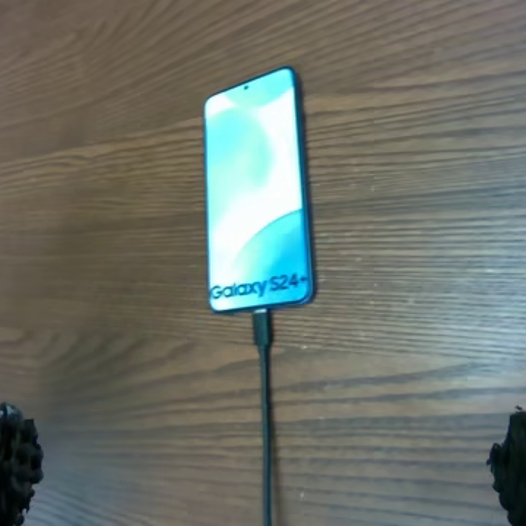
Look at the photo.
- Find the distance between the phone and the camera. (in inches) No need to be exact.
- Approximately 12 inches
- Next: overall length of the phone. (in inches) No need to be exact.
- Approximately 6 inches
